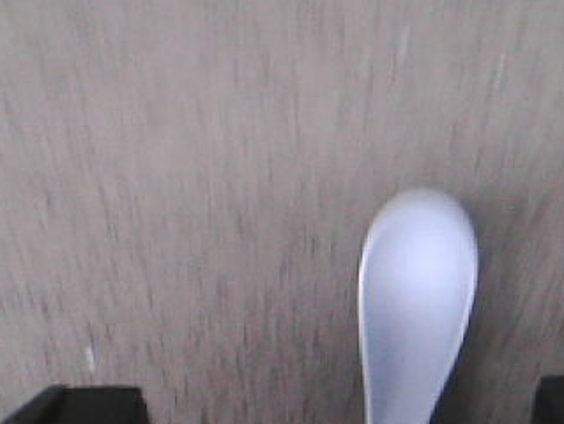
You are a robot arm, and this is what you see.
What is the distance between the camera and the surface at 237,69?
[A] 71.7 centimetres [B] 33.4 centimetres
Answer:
[B] 33.4 centimetres
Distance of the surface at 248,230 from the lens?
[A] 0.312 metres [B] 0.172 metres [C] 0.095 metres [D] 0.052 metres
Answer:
[A] 0.312 metres
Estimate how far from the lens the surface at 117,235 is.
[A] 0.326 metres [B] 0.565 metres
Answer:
[A] 0.326 metres
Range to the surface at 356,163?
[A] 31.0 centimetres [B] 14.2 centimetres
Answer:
[A] 31.0 centimetres
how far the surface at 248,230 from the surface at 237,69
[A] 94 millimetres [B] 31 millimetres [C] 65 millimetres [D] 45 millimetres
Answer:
[C] 65 millimetres
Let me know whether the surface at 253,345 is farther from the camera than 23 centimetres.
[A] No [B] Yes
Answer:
[B] Yes
